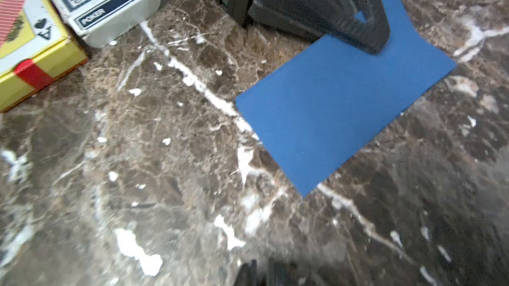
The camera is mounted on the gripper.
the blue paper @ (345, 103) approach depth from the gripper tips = 6.4 centimeters.
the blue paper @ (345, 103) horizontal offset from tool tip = Right 4.7 centimeters.
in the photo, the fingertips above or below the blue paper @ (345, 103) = Below.
